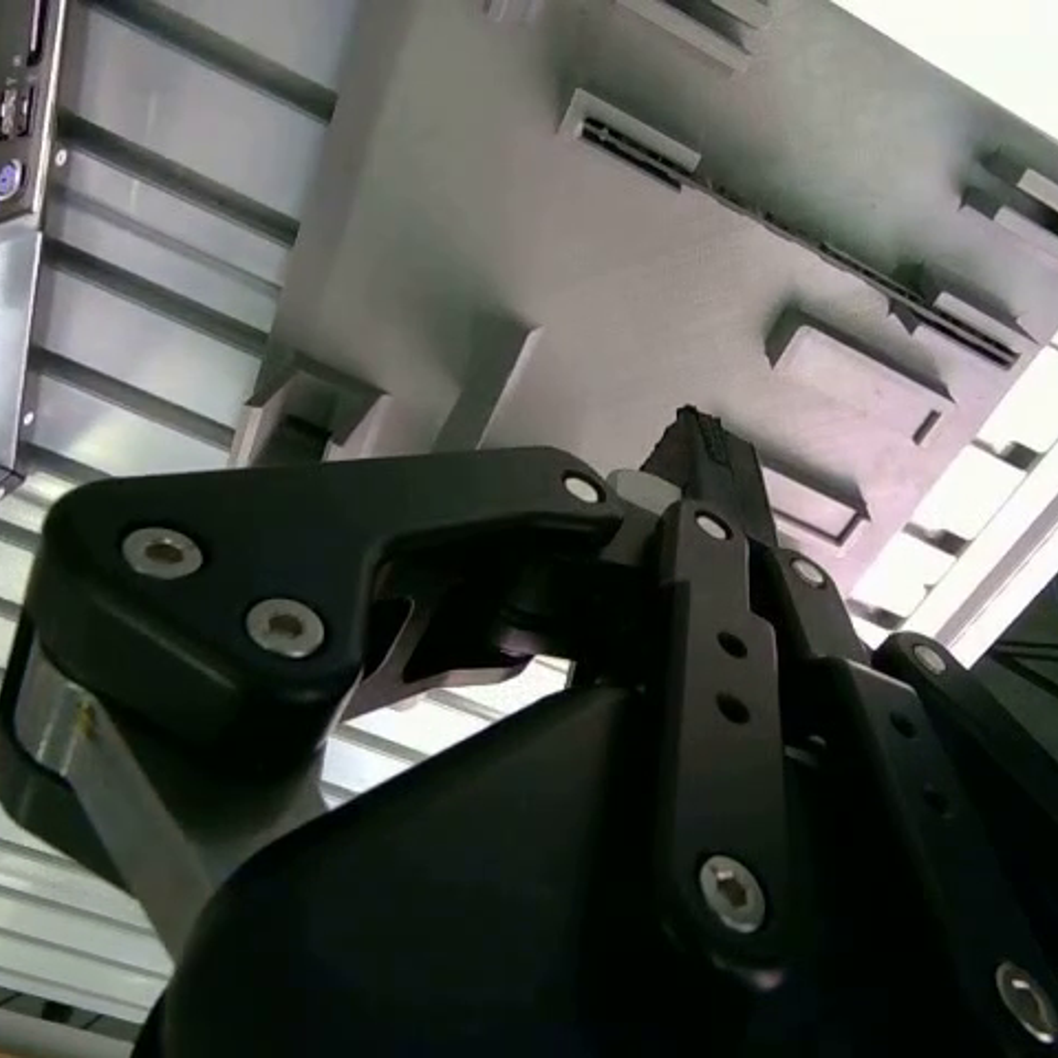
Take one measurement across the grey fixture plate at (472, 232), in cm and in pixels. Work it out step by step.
Physical span ~ 20.8 cm
Edges: (325, 146), (1031, 352)
Span in pixels = sqrt((1031 - 325)**2 + (352 - 146)**2) = 735 px
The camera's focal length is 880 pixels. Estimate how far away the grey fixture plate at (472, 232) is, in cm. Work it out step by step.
Distance = focal length * physical span / span in pixels = 880 * 20.8 / 735 = 24.9 cm
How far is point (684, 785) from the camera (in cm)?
7.3
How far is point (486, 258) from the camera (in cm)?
26.0
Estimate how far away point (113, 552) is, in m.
0.074
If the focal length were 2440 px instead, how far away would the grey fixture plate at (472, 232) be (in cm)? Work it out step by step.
Distance = focal length * physical span / span in pixels = 2440 * 20.8 / 735 = 69.1 cm
